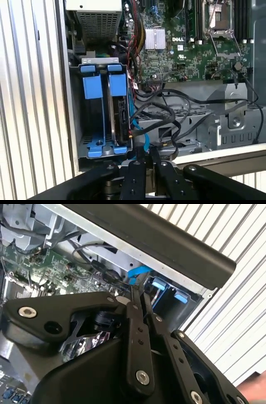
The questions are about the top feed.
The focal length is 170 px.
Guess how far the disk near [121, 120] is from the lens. About 21.1 cm.
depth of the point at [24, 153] About 32.7 cm.
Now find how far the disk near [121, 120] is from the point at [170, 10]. Roughly 24.3 cm in a straight line.
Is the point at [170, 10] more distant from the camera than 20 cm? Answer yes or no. yes
